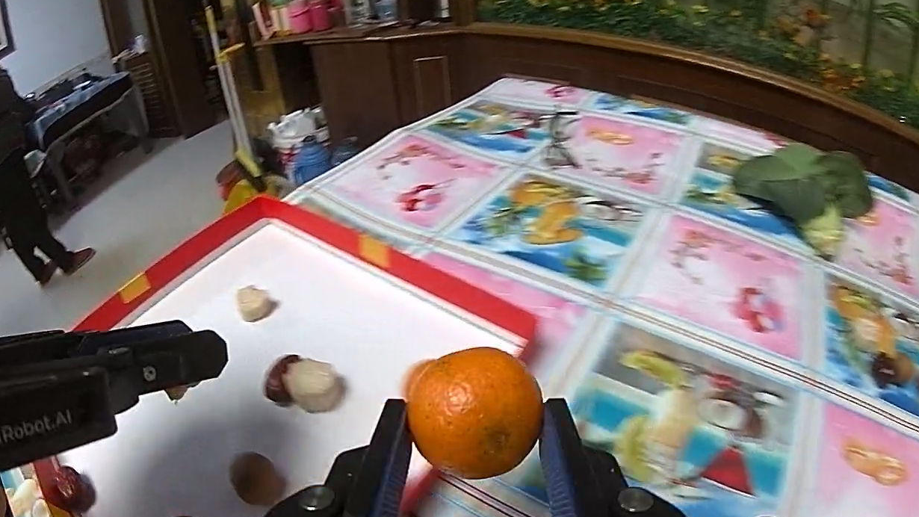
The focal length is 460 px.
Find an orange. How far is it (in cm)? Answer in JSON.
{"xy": [476, 412], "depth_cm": 10.2}
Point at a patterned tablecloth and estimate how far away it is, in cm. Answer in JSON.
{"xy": [740, 284], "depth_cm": 27.9}
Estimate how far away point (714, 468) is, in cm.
18.5
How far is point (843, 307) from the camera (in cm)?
25.5
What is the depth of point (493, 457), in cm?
10.4
